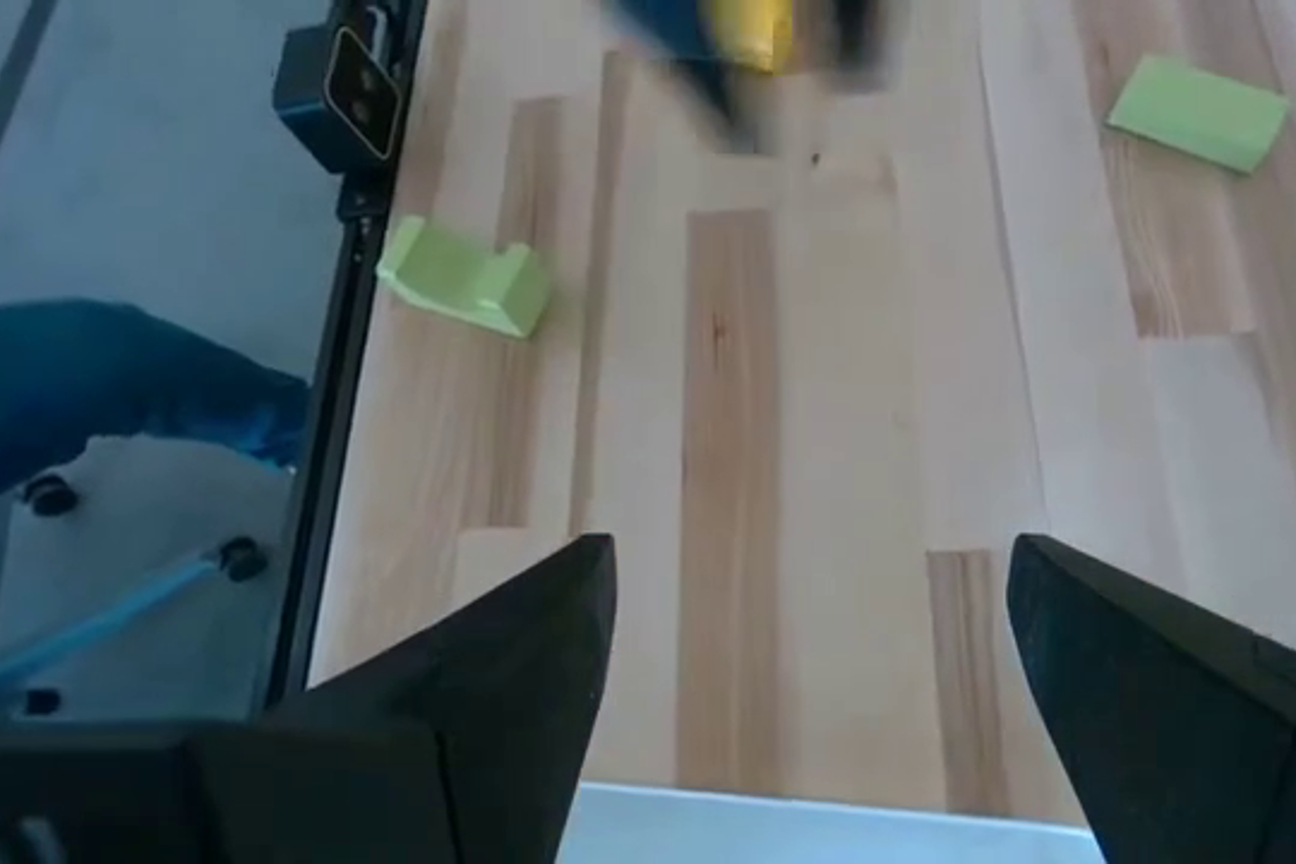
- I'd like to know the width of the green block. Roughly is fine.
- roughly 4 cm
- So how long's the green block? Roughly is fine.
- roughly 7 cm
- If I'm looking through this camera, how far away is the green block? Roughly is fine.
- roughly 33 cm
